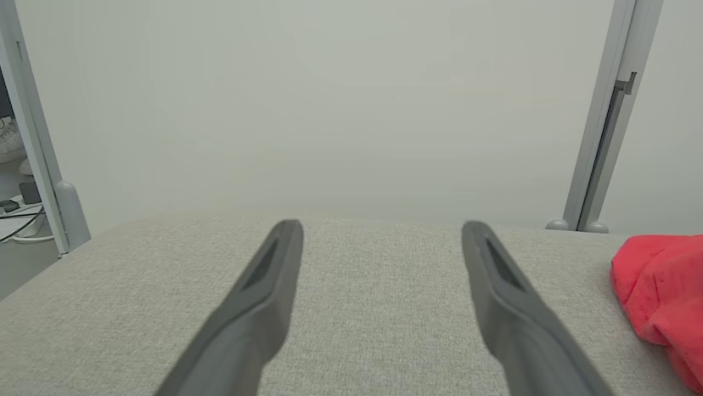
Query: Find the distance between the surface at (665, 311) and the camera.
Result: 24.2 centimeters, roughly.
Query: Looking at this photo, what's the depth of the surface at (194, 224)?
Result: 48.0 centimeters or so.
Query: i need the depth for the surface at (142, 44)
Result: Roughly 72.4 centimeters.
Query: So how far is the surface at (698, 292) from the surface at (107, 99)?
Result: About 88.1 centimeters.
